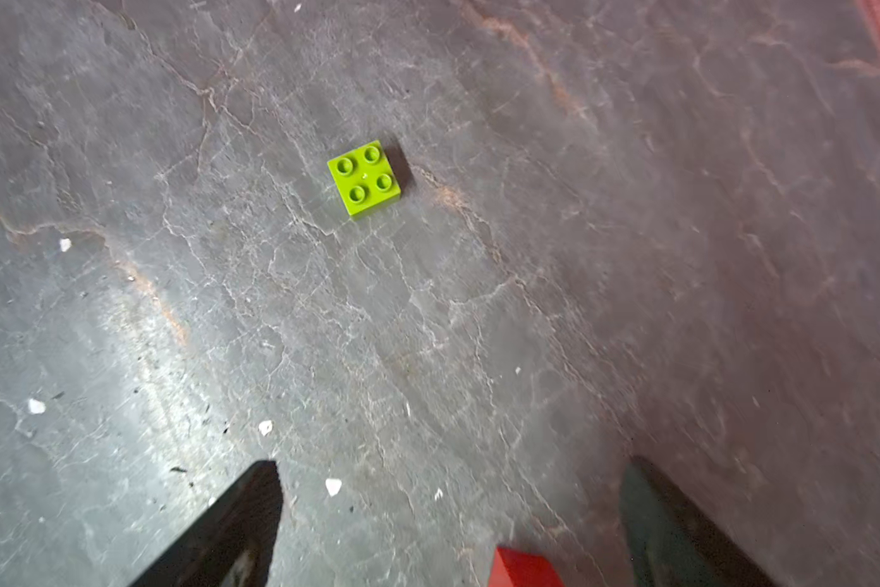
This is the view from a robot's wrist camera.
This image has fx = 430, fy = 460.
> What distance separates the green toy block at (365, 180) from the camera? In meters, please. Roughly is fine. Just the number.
0.24
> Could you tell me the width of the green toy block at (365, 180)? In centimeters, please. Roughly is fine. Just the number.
3
